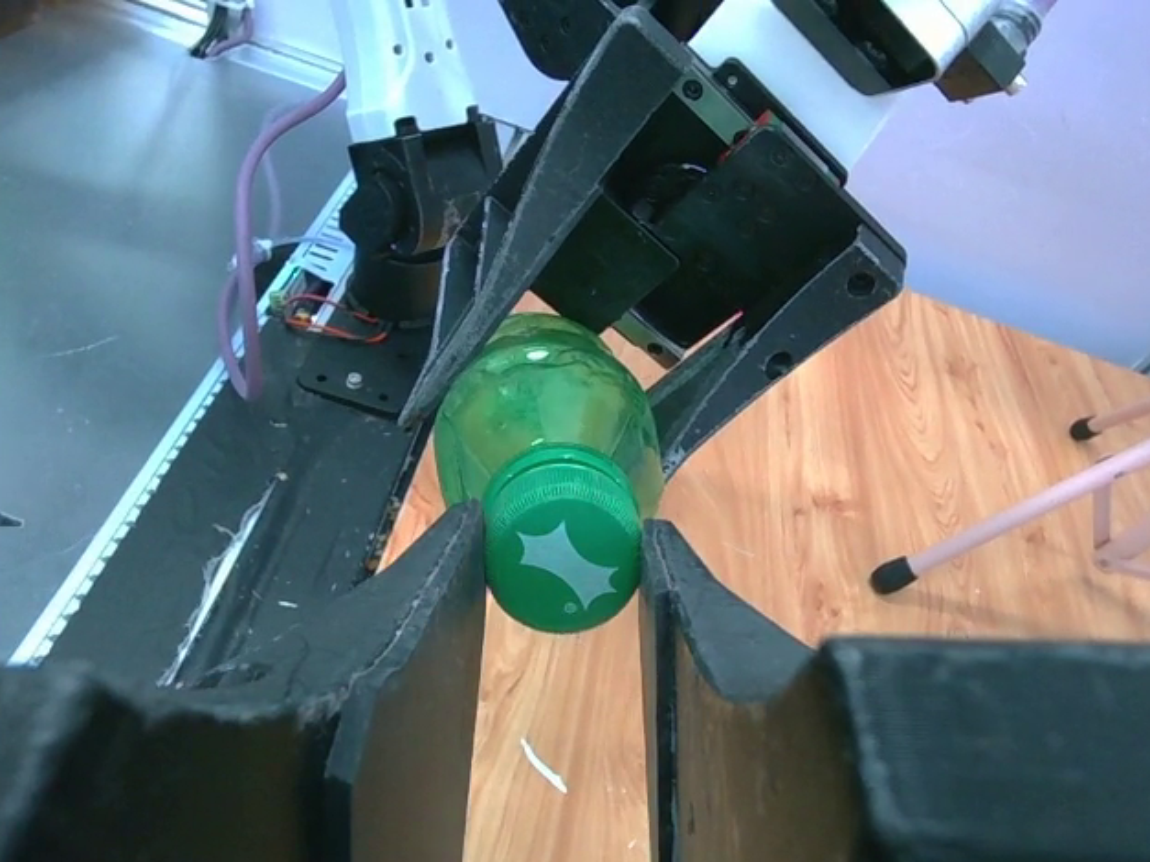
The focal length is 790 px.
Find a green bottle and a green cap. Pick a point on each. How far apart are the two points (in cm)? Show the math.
Green bottle: at (584, 490), depth ≈ 13.7 cm
Green cap: at (562, 532), depth ≈ 13.7 cm
Offset in the image plane ≈ 0.8 cm
Depth offset = 13.7 - 13.7 = 0.0 cm
Straight-line distance = √(offset in the image plane² + depth offset²) = √(0.8² + 0.0²) = 0.8 cm
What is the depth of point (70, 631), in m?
0.362
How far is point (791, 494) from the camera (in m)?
0.563
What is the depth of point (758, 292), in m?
0.247
